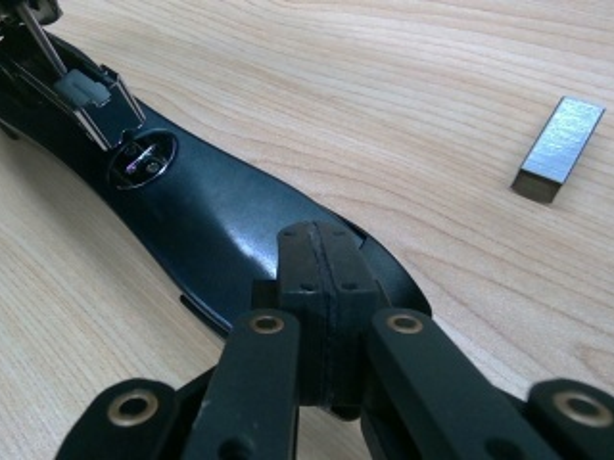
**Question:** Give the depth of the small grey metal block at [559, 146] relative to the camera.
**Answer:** It's about 13.3 centimeters away.

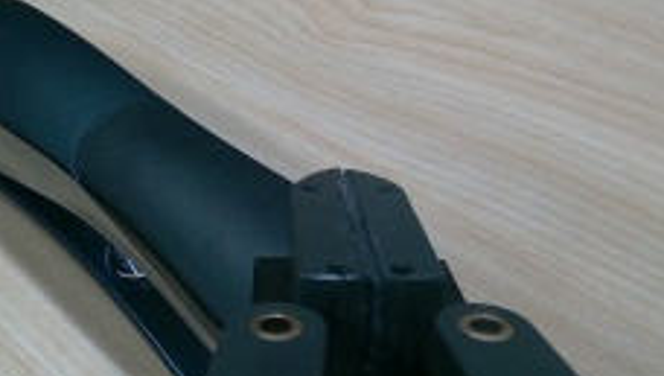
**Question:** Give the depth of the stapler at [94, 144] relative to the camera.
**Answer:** It's about 16.6 centimeters away.

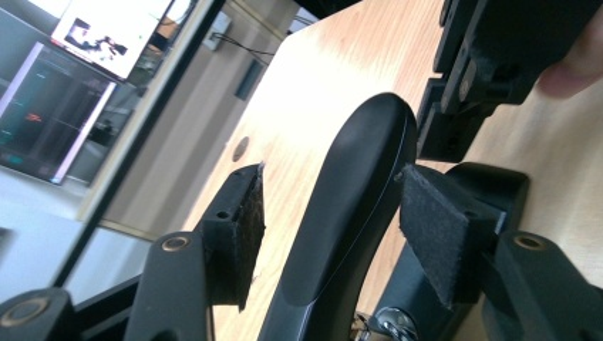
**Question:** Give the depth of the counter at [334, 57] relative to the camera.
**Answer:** It's about 40.8 centimeters away.

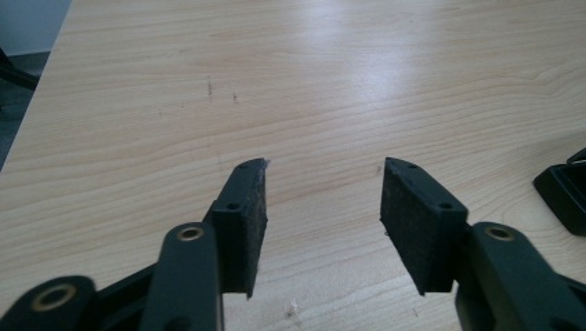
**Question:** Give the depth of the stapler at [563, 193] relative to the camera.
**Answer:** It's about 18.8 centimeters away.

